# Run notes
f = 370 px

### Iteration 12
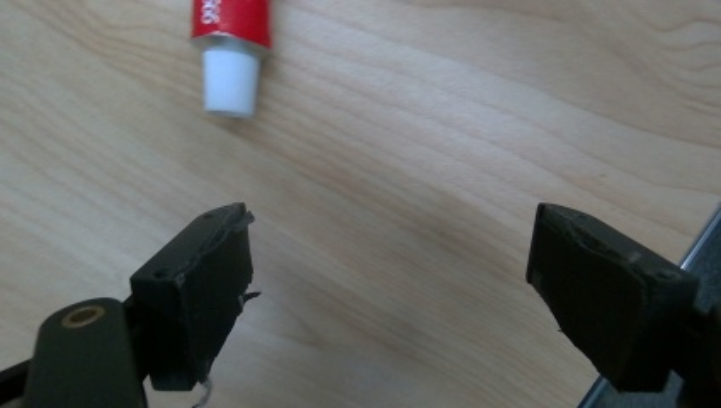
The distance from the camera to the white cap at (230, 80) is 10 centimeters.
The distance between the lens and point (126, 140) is 11 centimeters.
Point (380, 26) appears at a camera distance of 11 centimeters.

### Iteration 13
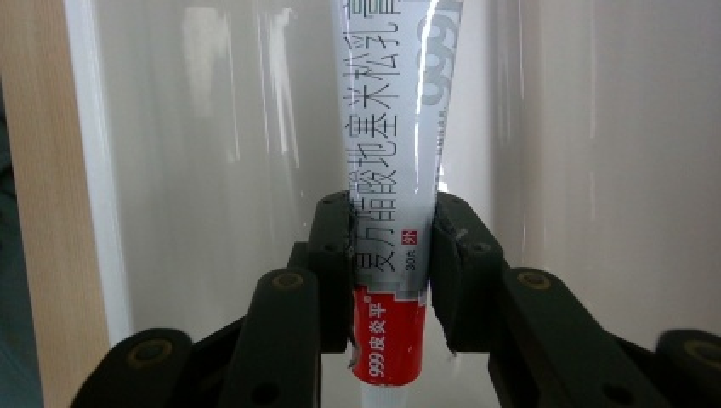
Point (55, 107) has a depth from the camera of 22 centimeters.
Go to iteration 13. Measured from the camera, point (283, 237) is 22 centimeters away.
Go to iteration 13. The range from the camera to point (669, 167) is 22 centimeters.

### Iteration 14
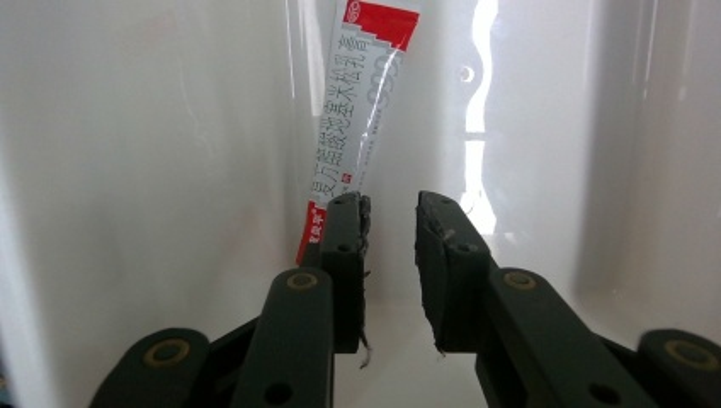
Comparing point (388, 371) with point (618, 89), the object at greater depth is point (388, 371).
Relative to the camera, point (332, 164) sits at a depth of 14 centimeters.
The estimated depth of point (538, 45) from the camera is 15 centimeters.

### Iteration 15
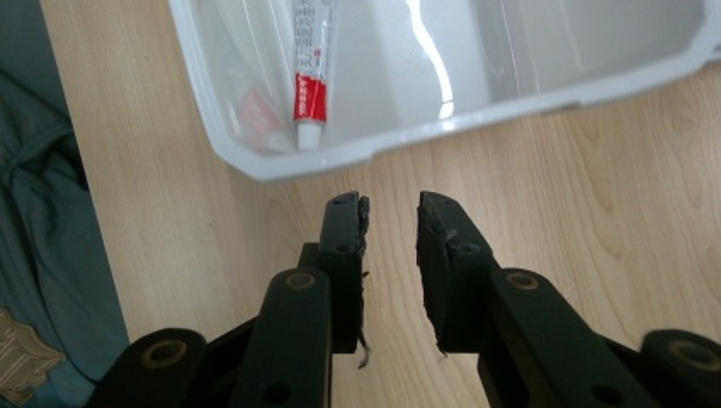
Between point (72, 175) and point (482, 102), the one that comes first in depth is point (482, 102).
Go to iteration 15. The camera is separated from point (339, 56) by 25 centimeters.
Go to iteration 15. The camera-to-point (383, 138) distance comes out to 25 centimeters.
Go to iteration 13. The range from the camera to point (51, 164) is 22 centimeters.
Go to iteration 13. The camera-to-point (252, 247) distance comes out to 22 centimeters.
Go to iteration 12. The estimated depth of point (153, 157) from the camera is 12 centimeters.
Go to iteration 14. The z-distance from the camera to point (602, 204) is 17 centimeters.
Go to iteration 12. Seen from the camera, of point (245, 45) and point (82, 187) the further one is point (82, 187).
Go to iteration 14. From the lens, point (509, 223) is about 17 centimeters away.
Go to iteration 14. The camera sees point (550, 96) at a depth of 16 centimeters.
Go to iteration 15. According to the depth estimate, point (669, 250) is 25 centimeters from the camera.
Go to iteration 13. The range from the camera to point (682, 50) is 21 centimeters.
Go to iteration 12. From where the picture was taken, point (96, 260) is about 12 centimeters away.
